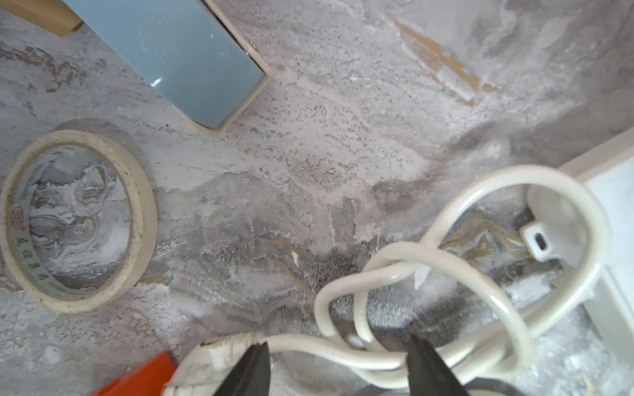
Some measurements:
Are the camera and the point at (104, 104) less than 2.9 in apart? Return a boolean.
false

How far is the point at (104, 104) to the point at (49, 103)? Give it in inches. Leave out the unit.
1.4

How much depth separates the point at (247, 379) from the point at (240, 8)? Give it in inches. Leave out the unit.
2.9

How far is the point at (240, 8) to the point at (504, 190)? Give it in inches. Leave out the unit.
6.1

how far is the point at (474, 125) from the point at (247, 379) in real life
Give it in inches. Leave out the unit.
5.0

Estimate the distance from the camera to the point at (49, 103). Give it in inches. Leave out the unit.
6.9

